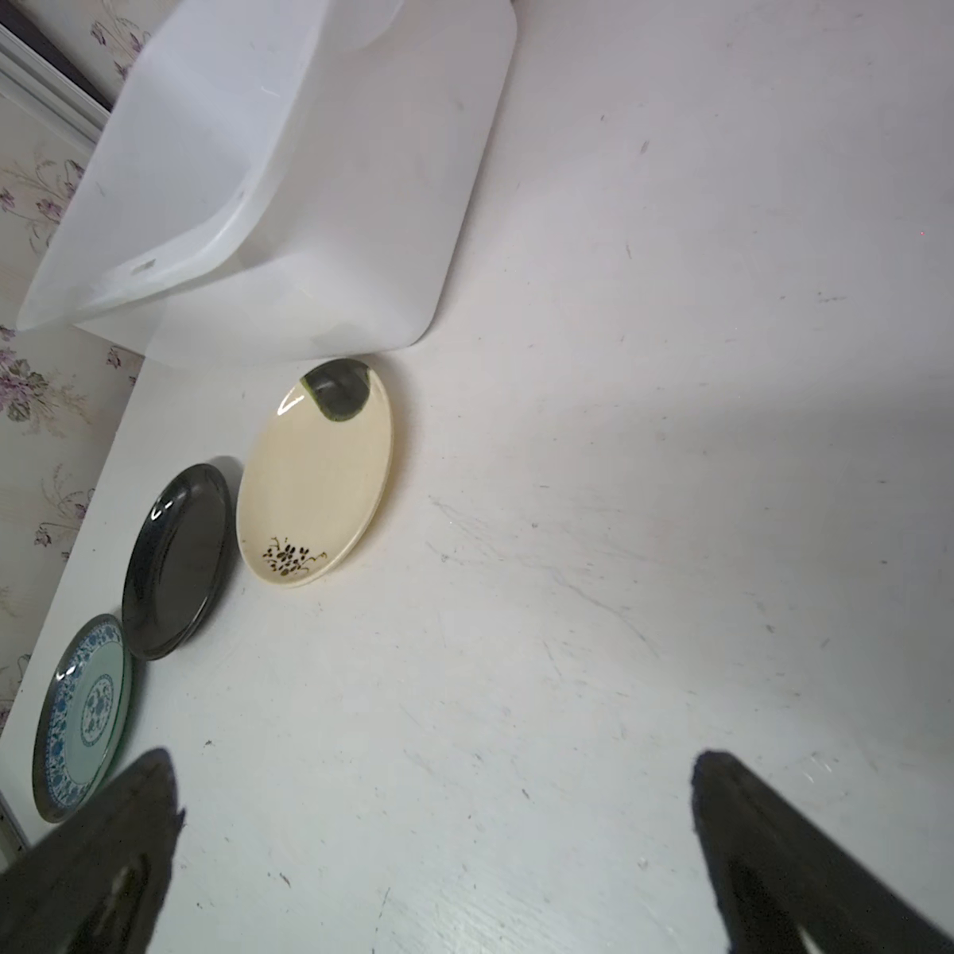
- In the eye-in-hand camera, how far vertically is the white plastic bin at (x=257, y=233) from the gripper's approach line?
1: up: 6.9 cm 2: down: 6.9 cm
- 1
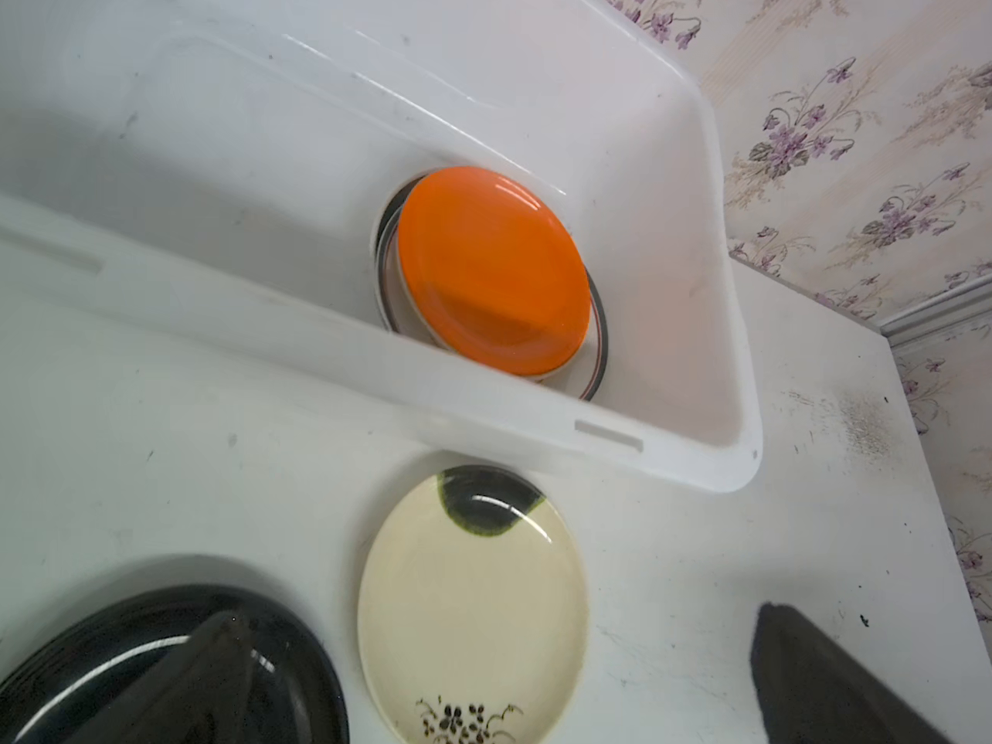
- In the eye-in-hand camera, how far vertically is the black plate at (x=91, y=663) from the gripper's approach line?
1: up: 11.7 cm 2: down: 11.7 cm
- 2
